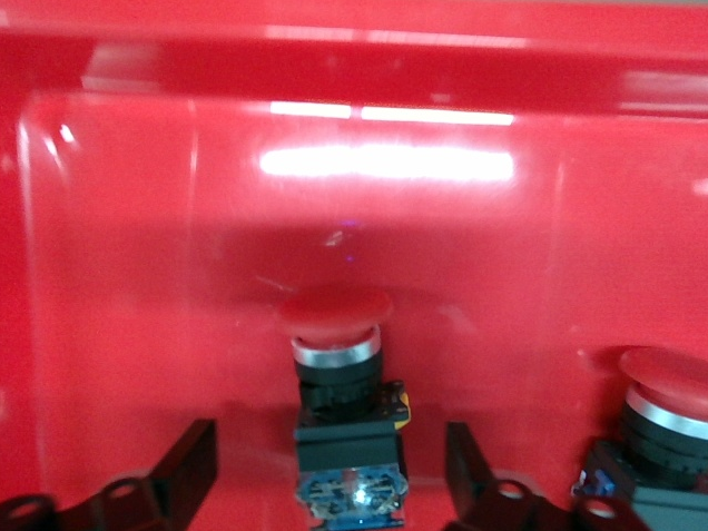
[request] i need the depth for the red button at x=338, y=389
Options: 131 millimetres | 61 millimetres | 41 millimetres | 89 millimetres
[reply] 131 millimetres
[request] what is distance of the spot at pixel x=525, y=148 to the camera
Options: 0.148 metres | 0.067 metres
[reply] 0.148 metres
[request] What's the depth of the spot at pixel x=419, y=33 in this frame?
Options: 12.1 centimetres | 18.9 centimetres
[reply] 12.1 centimetres
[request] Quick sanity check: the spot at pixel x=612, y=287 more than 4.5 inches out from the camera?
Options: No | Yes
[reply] Yes
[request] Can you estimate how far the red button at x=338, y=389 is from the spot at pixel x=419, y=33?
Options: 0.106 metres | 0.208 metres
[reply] 0.106 metres
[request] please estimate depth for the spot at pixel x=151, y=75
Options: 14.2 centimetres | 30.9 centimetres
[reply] 14.2 centimetres
